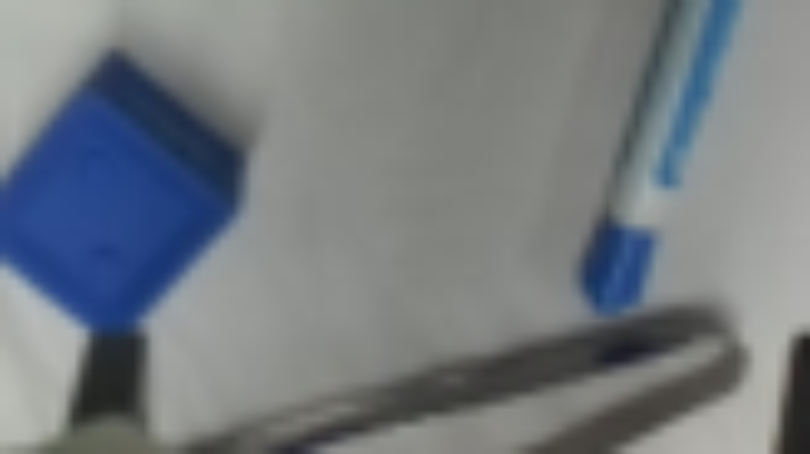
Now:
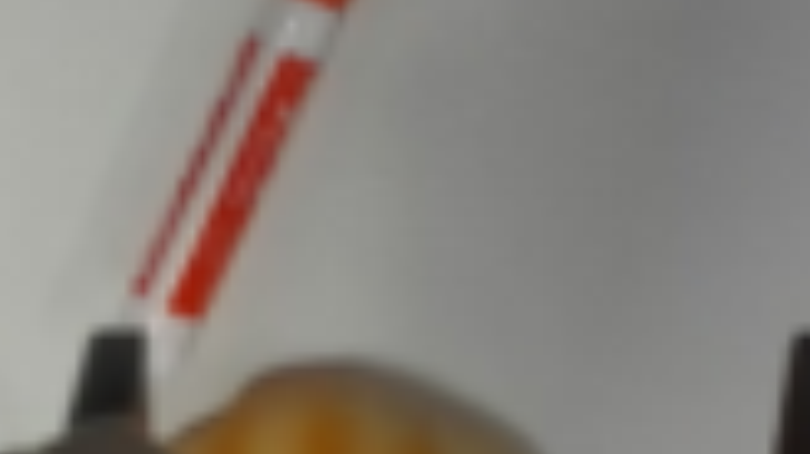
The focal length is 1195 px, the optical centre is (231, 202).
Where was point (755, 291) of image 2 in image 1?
out of view
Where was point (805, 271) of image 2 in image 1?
out of view
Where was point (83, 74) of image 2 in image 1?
out of view
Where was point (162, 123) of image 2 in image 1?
out of view
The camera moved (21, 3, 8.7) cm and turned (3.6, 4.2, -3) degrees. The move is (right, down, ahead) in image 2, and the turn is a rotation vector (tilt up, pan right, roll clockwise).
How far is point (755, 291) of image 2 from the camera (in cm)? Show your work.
Match in image 1: out of view, so can't triangulate
Depth by eye: about 27.6 cm
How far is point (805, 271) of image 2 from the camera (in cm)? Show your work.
Match in image 1: out of view, so can't triangulate
Depth by eye: about 27.5 cm
